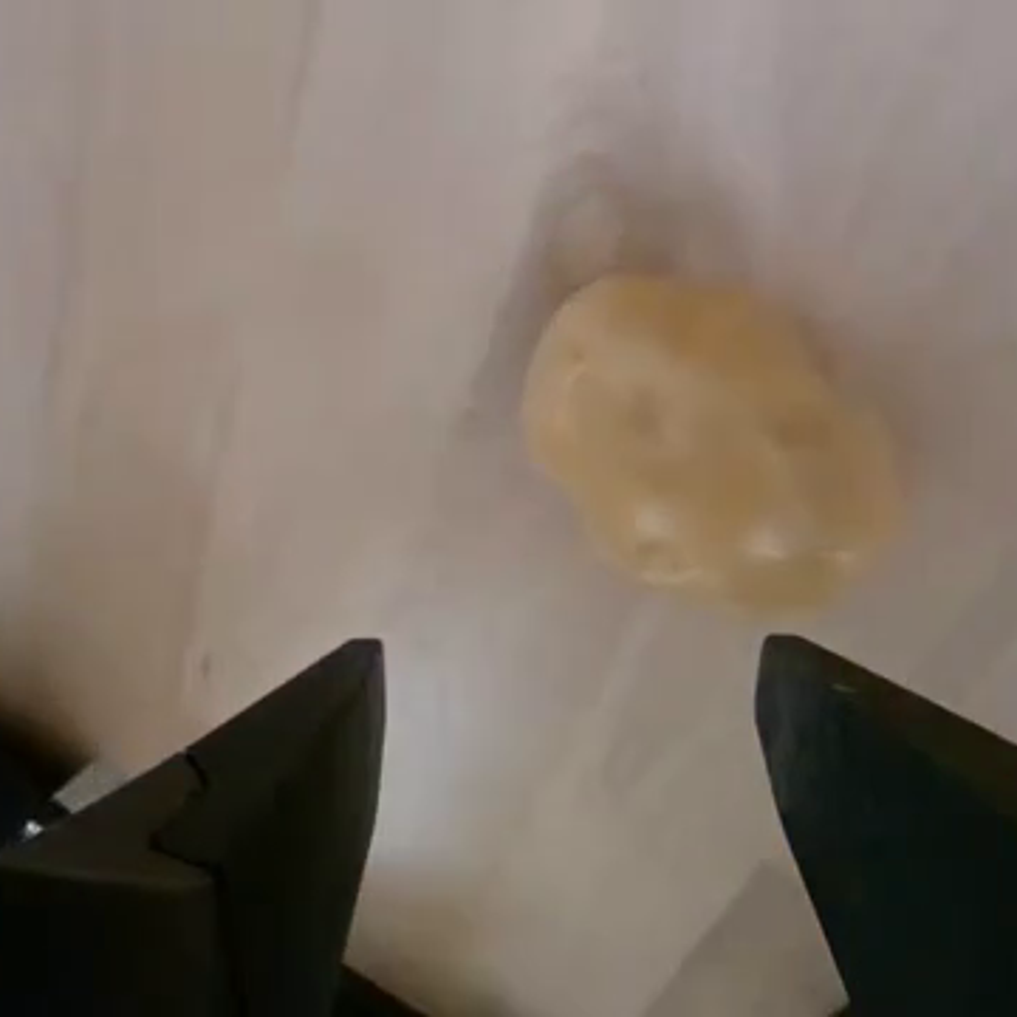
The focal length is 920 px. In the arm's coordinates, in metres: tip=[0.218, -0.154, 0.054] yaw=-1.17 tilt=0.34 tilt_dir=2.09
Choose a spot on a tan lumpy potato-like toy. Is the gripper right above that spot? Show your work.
Tan lumpy potato-like toy: pixel (721, 467)
Going straight down, the gripper lands at: (633, 504)
Gap right in the image ≈ 0.015 m
Gap up in the image ≈ 0.018 m
Image right, in the arm's axes = (cos(yaw), sin(yaw)) = (cos(-1.17), sin(-1.17)) = (0.390, -0.921)
Image up, in the arm's axes = (-sin(yaw), cos(yaw)) = (0.921, 0.390)
Move = gap right · image right + gap up · image up = 0.015 · (0.390, -0.921) + 0.018 · (0.921, 0.390) = (0.022, -0.007) m
Target = tip + move = (0.218, -0.154) + (0.022, -0.007) = (0.240, -0.161) m
Length of the move = √(0.022² + (-0.007)²) = 0.023 m
Lined up (within 0.02 m)? 0.023 ≥ 0.02, so no
